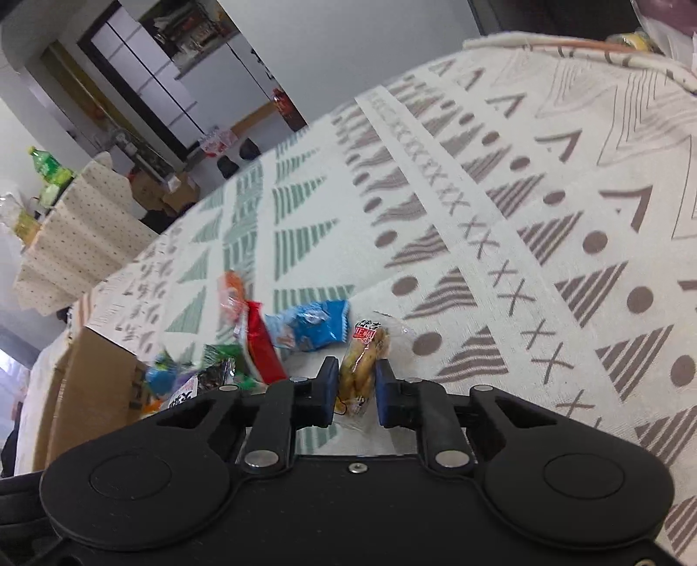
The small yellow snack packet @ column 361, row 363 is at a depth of 13.6 centimetres.
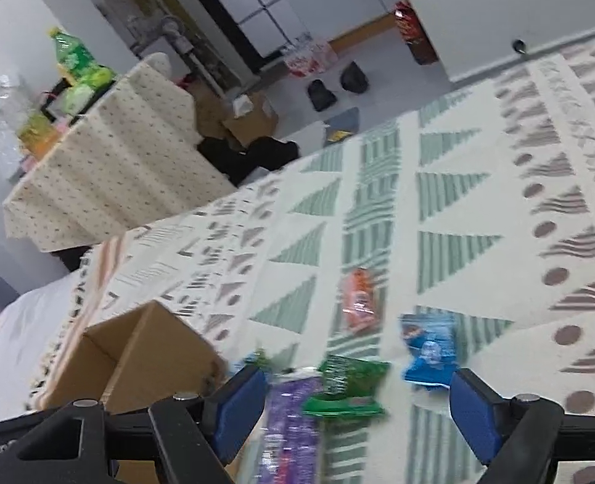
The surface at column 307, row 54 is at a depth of 242.9 centimetres.
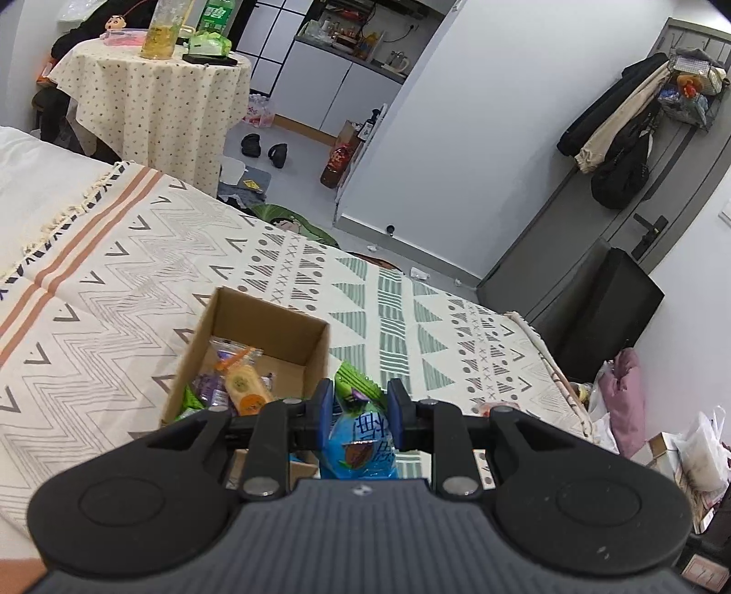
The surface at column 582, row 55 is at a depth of 97.5 centimetres.
